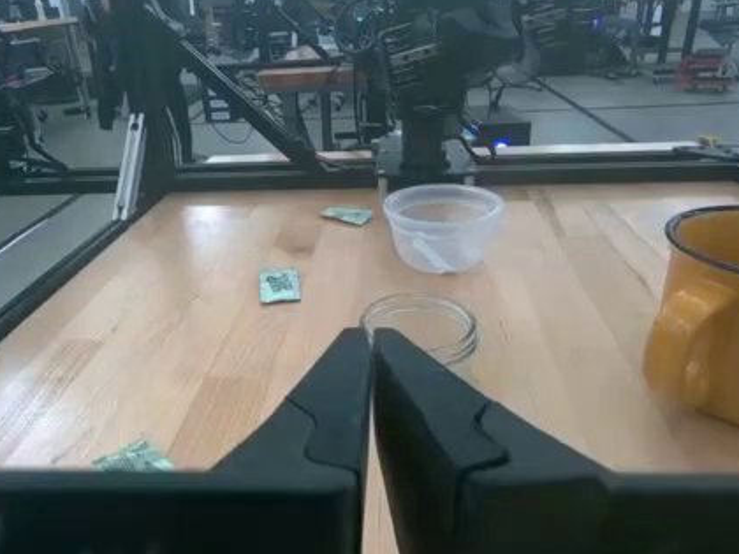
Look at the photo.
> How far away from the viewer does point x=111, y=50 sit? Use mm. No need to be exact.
666
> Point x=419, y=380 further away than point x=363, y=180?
no
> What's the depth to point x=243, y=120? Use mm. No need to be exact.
739
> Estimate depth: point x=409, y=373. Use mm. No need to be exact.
86
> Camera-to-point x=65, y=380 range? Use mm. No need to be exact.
370
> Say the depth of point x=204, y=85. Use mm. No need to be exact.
690
